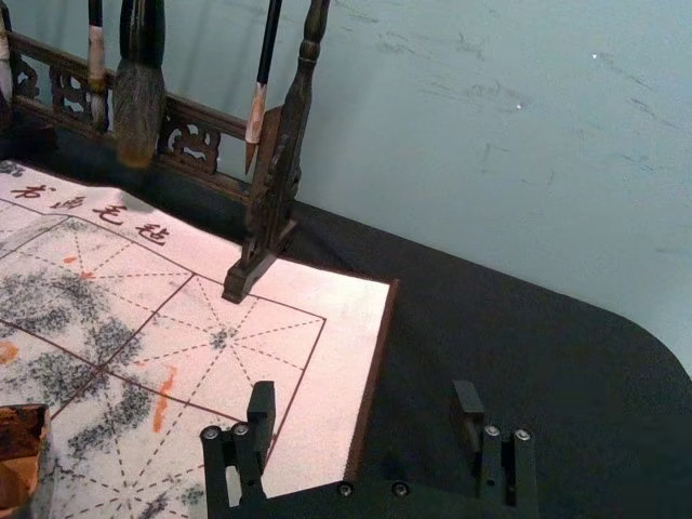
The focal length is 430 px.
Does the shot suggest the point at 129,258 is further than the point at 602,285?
No

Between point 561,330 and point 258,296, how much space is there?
0.857 ft

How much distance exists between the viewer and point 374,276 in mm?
358

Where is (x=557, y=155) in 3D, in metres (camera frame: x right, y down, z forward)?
(0.186, -0.091, 0.368)

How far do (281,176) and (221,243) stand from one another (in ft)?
0.300

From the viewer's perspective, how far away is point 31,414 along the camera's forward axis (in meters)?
0.159

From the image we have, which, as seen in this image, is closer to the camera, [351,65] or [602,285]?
[351,65]

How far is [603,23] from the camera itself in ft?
1.046

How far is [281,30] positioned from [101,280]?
0.257 meters

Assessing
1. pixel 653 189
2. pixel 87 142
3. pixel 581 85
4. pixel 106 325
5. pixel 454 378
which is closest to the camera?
pixel 106 325

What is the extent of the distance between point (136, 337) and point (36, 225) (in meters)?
0.130

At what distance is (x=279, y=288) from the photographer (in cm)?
31.5

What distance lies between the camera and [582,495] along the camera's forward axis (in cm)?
23.9

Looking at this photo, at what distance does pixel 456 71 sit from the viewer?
0.354 m

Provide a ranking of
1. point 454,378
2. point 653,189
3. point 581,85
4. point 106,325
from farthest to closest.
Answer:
point 653,189
point 581,85
point 454,378
point 106,325

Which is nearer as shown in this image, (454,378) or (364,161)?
(454,378)

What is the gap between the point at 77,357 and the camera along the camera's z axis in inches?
8.83

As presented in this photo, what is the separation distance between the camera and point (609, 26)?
31.9cm

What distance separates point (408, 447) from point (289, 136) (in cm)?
19.9

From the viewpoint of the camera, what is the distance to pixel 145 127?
27.8 centimetres

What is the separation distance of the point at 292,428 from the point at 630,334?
34.0 cm

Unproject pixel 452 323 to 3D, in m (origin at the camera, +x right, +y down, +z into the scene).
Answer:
(0.086, 0.050, 0.334)

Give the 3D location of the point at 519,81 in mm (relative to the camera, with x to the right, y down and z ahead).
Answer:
(145, -147, 348)
